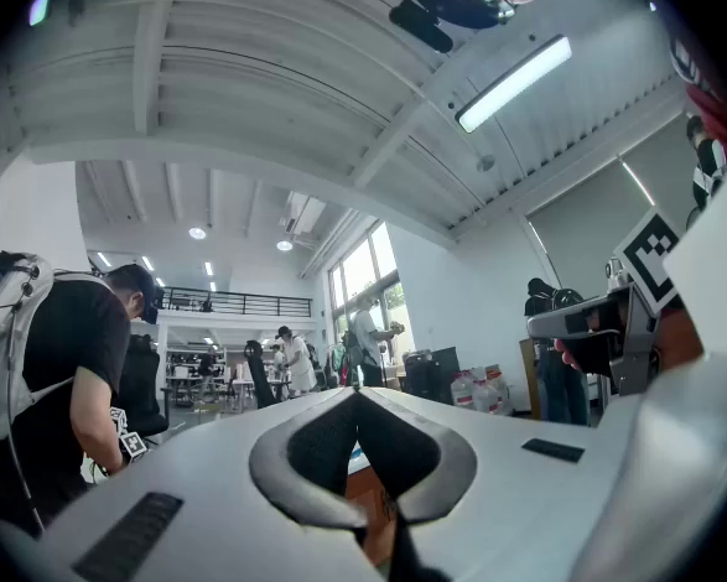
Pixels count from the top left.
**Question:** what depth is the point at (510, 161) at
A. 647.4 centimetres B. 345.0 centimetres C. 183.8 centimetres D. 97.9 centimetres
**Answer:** C

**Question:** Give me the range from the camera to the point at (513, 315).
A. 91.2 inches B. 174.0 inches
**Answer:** A

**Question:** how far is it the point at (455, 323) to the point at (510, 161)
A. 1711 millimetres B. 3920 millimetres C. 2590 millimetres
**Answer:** C

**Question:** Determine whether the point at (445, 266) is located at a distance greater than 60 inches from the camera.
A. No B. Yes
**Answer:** B

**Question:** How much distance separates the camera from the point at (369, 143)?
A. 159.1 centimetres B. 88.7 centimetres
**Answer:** A

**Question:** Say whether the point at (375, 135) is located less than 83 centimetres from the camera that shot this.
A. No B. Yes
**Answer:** A

